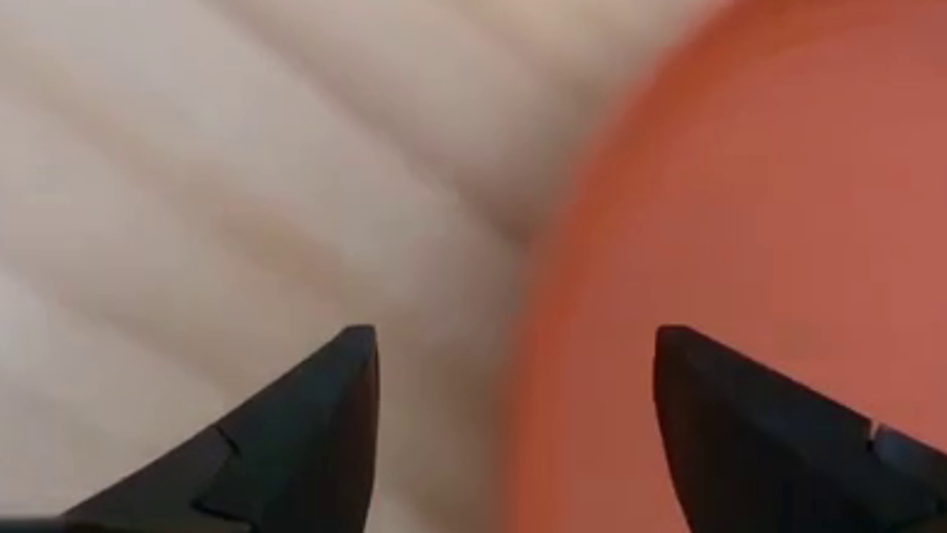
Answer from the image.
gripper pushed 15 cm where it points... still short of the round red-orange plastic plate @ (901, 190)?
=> No.
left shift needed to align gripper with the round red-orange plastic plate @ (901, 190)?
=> No.
